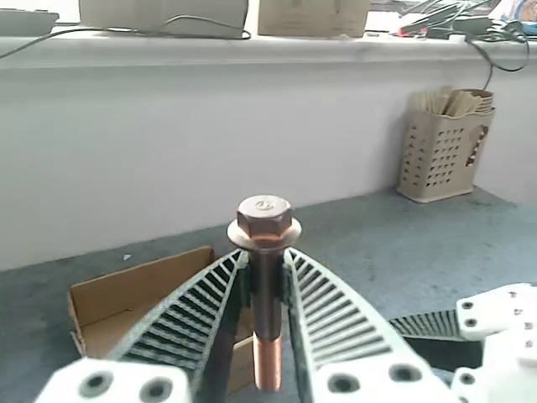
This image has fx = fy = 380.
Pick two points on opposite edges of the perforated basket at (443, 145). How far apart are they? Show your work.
True span ≈ 14.4 cm
Edge pixels: (403, 149), (479, 159)
Apparent span = sqrt((479 - 403)^2 + (159 - 149)^2) = 77 px
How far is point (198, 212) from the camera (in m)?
0.562
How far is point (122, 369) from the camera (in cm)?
7.4
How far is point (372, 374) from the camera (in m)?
0.072
